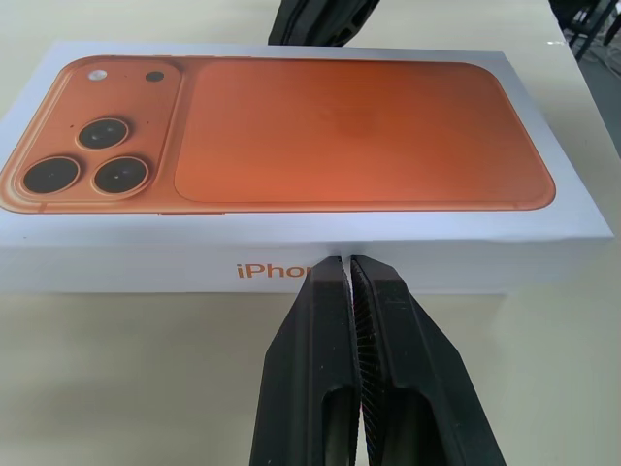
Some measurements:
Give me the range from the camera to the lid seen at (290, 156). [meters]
Roughly 0.113 meters from the viewpoint.
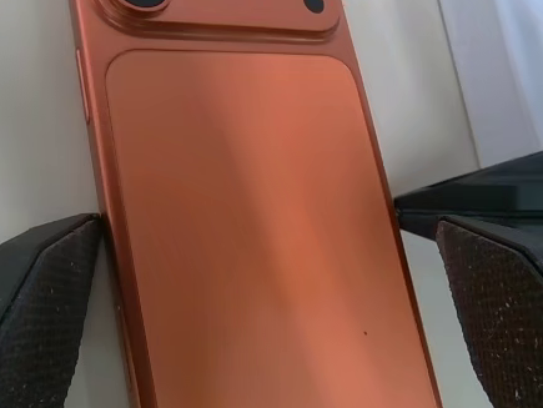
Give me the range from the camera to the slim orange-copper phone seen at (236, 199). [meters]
Roughly 0.100 meters from the viewpoint.
